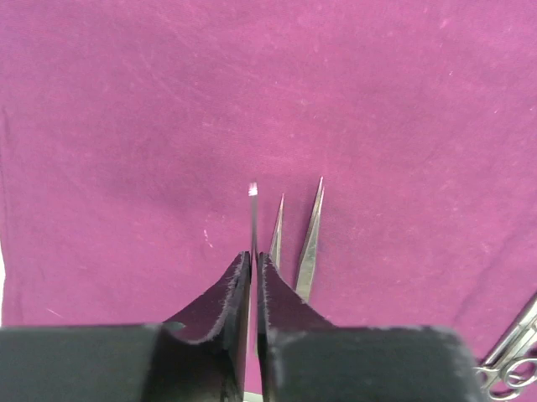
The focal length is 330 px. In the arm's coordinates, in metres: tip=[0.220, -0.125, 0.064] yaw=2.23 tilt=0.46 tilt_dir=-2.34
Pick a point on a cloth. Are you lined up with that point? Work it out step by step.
Cloth: pixel (146, 109)
Where the gripper would land: (265, 211)
Error right in the picture ~ -0.065 m
Error up in the picture ~ 0.058 m
Picture right, in the arm's axes = (cos(yaw), sin(yaw)) = (cos(2.23), sin(2.23)) = (-0.612, 0.790)
Picture up, in the arm's axes = (-sin(yaw), cos(yaw)) = (-0.790, -0.612)
Move = error right * picture right + error up * picture up = -0.065 * (-0.612, 0.790) + 0.058 * (-0.790, -0.612) = (-0.006, -0.087) m
New position = tip + move = (0.220, -0.125) + (-0.006, -0.087) = (0.214, -0.212) m
Length of the move = sqrt((-0.006)**2 + (-0.087)**2) = 0.087 m
Lined up (within 0.02 m)? 0.087 >= 0.02, so no
